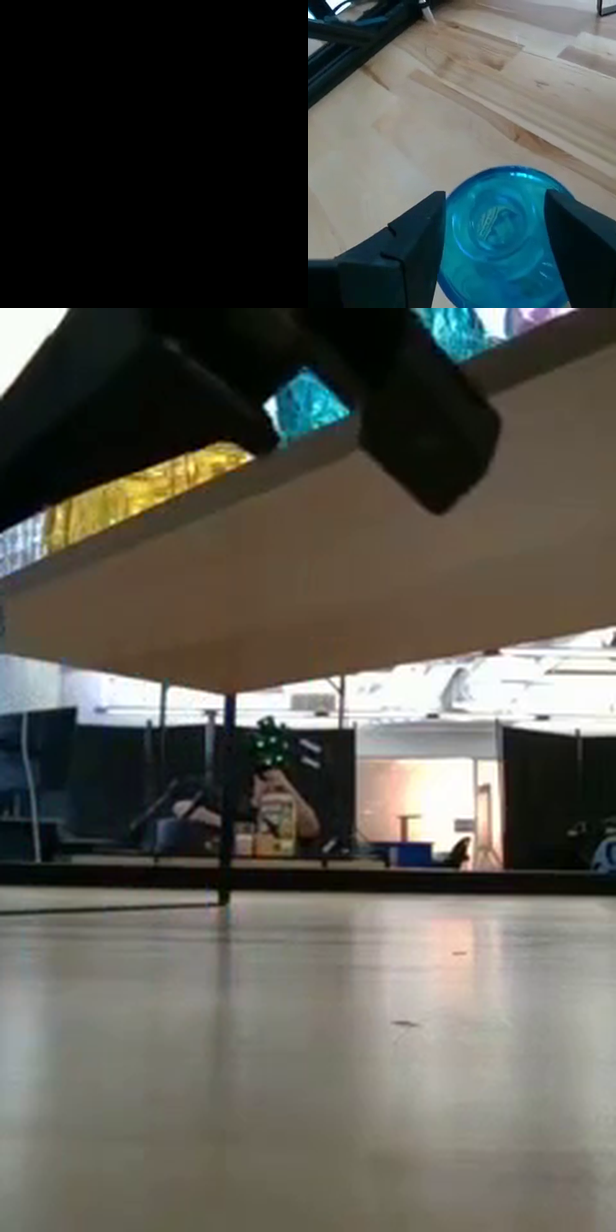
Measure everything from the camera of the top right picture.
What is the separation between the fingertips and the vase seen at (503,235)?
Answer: 2.0 cm
